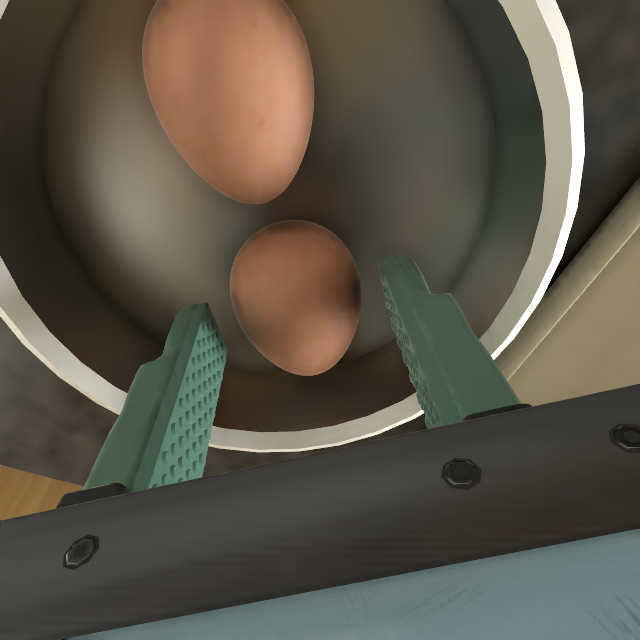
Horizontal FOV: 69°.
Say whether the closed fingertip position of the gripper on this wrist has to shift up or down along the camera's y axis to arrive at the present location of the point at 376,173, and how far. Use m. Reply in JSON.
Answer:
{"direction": "up", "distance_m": 0.045}

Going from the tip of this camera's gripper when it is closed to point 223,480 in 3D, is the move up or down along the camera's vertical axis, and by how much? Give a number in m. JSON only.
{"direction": "down", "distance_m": 0.027}

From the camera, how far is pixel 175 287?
0.17 meters

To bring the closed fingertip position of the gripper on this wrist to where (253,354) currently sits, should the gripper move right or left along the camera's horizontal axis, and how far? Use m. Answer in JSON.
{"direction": "left", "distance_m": 0.021}

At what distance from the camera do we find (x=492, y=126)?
15.1cm

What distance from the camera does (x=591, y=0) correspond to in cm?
16.9

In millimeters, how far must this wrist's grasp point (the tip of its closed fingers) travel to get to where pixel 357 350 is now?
49

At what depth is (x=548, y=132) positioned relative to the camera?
119 millimetres

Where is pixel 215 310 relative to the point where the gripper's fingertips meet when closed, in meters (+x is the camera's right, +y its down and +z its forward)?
(-0.034, 0.001, 0.028)

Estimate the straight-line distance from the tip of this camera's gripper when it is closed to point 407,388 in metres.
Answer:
0.05

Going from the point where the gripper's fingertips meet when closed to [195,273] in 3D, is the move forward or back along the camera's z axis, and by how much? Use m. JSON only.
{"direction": "forward", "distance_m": 0.019}

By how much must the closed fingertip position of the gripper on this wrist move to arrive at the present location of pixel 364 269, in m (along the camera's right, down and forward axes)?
(0.023, -0.015, 0.022)

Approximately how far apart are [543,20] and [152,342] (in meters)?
0.16

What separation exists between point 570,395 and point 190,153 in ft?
0.78

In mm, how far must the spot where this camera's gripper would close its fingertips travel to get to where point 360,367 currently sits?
49

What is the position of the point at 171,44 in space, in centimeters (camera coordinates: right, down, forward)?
(-3.3, -6.0, 10.2)

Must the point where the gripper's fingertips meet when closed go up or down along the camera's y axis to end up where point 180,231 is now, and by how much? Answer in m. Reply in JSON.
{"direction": "up", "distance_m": 0.027}

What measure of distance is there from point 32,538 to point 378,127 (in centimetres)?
13.8

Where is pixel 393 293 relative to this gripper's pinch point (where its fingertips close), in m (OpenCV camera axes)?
(0.026, -0.003, -0.027)

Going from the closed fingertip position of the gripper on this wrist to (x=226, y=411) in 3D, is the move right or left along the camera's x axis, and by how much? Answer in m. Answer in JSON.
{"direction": "left", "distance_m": 0.028}
